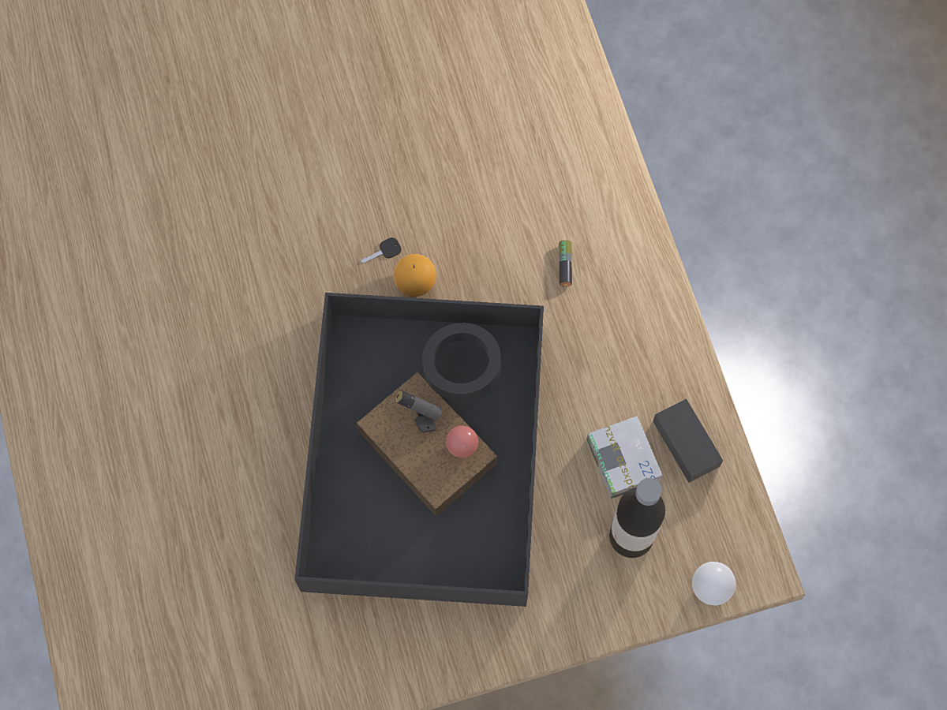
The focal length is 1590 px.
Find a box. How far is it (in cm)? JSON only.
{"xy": [424, 450], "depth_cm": 214.0}
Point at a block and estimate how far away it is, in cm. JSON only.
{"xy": [687, 440], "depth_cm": 215.5}
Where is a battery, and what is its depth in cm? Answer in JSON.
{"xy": [418, 405], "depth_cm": 212.2}
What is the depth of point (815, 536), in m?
2.991
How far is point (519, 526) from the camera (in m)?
2.144
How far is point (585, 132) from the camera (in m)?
2.355
